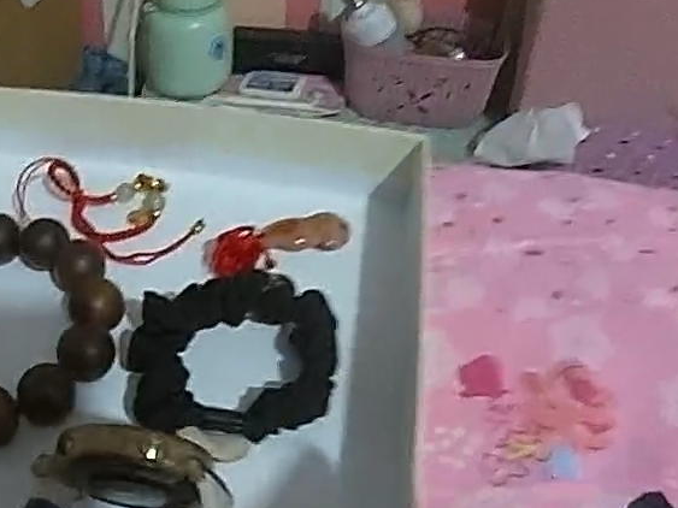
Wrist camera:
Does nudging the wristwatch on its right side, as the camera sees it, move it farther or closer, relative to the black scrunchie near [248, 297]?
farther
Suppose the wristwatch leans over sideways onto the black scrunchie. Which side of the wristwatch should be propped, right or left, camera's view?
right
